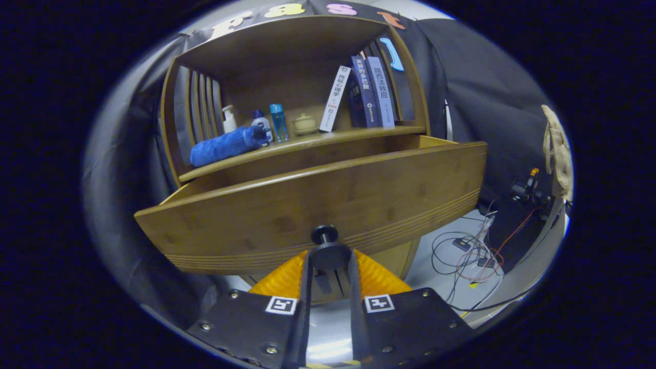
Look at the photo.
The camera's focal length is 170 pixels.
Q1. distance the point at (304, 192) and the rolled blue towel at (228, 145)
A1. The actual distance between the point at (304, 192) and the rolled blue towel at (228, 145) is close to 26.6cm.

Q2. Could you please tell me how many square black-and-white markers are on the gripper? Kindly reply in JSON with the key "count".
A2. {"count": 2}

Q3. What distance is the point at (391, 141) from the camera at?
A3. From where the picture was taken, the point at (391, 141) is about 39.5cm away.

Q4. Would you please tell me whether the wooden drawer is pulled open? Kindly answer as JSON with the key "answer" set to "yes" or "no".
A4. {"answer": "yes"}

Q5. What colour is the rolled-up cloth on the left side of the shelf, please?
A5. It is blue.

